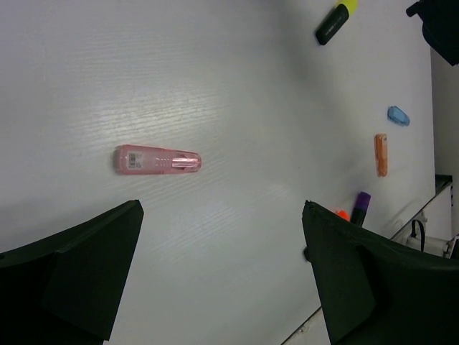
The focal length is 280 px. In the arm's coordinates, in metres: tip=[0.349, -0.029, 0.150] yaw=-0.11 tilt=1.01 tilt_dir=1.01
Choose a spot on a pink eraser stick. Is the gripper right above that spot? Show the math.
Pink eraser stick: pixel (134, 159)
Where the gripper would land: (137, 192)
Error right in the picture ≈ -0.006 m
Error up in the picture ≈ 0.030 m
Picture right, in the arm's axes = (cos(yaw), sin(yaw)) = (cos(-0.11), sin(-0.11)) = (0.994, -0.110)
Picture up, in the arm's axes = (-sin(yaw), cos(yaw)) = (0.110, 0.994)
Move = error right · picture right + error up · picture up = -0.006 · (0.994, -0.110) + 0.030 · (0.110, 0.994) = (-0.003, 0.030) m
Target = tip + move = (0.349, -0.029) + (-0.003, 0.030) = (0.346, 0.001) m
Distance to move = √((-0.003)² + 0.030²) = 0.030 m
Lined up (within 0.02 m)? 0.030 ≥ 0.02, so no
